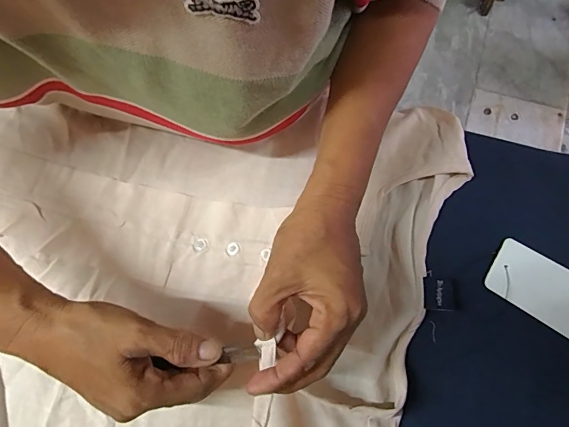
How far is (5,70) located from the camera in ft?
0.792

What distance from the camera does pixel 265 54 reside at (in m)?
0.198

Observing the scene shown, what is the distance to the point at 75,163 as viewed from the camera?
358 millimetres

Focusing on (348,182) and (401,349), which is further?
(401,349)

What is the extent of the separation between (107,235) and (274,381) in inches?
7.87

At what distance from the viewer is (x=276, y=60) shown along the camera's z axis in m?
0.203

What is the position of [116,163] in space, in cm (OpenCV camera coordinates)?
(-14.5, -4.4, 35.2)

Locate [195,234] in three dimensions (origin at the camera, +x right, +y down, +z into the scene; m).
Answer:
(-0.074, 0.017, 0.332)

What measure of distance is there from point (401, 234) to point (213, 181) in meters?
0.168

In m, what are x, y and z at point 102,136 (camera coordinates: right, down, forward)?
(-0.160, -0.069, 0.359)

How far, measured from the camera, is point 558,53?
1229mm

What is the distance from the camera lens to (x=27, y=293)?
241mm

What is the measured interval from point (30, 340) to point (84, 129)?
0.200 m

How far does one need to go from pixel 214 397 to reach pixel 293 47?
0.262m

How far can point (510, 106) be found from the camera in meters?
1.190

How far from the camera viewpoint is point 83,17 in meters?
0.188

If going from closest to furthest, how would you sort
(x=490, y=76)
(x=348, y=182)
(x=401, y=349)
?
(x=348, y=182) → (x=401, y=349) → (x=490, y=76)

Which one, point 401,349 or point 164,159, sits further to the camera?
point 164,159

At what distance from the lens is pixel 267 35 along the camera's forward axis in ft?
0.611

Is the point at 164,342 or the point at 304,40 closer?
the point at 304,40

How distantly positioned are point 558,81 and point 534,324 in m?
1.260

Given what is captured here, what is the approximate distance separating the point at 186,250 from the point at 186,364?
4.34 inches

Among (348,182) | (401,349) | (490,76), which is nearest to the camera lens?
(348,182)
